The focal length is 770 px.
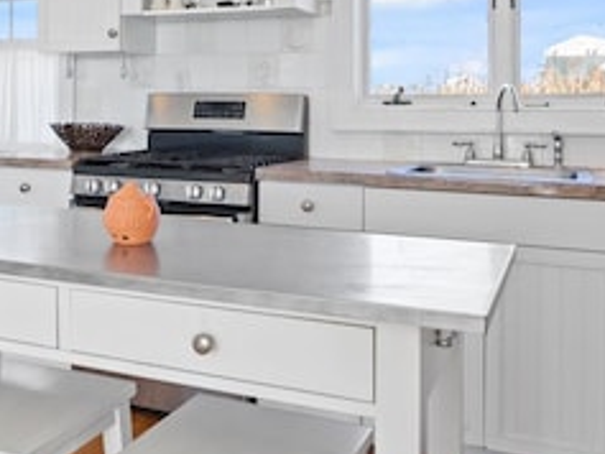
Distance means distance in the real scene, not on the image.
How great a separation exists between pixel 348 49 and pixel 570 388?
158 cm

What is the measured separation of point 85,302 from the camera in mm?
1289

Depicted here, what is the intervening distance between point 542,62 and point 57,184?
6.81ft

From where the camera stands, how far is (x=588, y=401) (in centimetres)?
250

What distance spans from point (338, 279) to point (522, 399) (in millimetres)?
1560

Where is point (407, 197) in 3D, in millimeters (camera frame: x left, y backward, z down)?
(-337, -2566, -107)

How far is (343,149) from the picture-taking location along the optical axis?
332 centimetres

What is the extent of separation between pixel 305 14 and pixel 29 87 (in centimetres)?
162

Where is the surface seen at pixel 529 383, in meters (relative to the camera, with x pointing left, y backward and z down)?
(-0.70, -2.56, 0.48)

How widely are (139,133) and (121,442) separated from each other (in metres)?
2.24

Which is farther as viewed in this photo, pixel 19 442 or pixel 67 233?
pixel 67 233

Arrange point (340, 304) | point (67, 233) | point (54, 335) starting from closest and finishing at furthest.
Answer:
point (340, 304) → point (54, 335) → point (67, 233)

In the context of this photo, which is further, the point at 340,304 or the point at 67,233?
the point at 67,233

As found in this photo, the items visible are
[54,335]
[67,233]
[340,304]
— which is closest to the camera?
[340,304]

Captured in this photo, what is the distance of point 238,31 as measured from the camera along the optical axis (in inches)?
134

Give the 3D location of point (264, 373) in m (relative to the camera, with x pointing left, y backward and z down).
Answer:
(0.06, -1.19, 0.22)

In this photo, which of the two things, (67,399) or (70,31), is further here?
(70,31)

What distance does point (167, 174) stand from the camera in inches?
113

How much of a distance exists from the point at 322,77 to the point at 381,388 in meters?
2.35

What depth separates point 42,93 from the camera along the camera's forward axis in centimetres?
387

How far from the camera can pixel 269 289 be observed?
1.14 meters

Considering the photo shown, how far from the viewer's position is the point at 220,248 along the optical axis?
4.78ft

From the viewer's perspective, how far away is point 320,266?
4.31 feet
